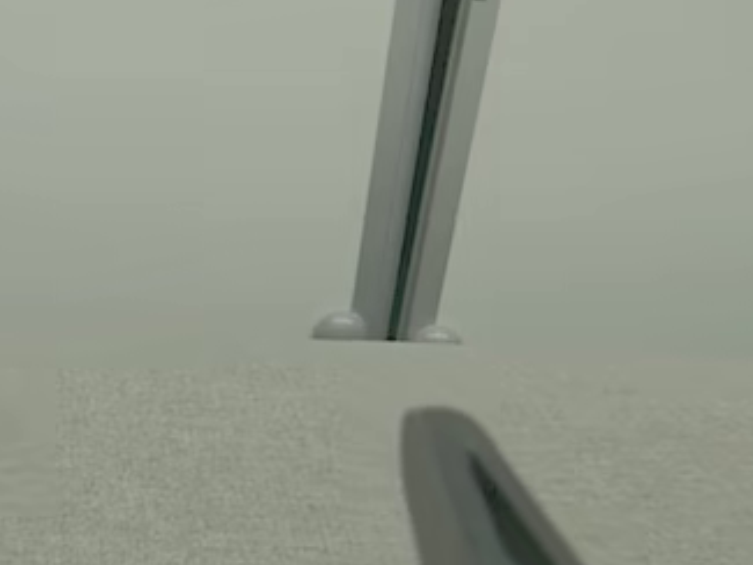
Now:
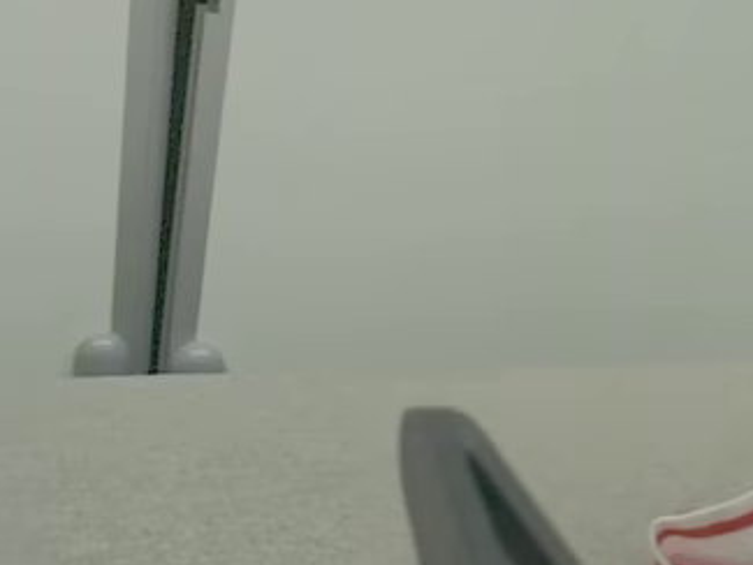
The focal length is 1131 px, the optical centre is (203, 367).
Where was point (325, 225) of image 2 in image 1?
[576, 213]
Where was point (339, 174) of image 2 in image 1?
[594, 163]
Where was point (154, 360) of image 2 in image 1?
[392, 328]
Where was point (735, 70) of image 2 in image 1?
out of view
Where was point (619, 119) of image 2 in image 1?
out of view
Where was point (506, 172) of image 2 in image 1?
out of view
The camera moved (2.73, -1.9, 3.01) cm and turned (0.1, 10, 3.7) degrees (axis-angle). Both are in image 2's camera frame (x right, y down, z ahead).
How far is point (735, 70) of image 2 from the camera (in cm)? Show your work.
In image 1: out of view, so can't triangulate
Depth by eye ≈ 78.5 cm
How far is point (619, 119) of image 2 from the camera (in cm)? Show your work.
In image 1: out of view, so can't triangulate
Depth by eye ≈ 78.5 cm
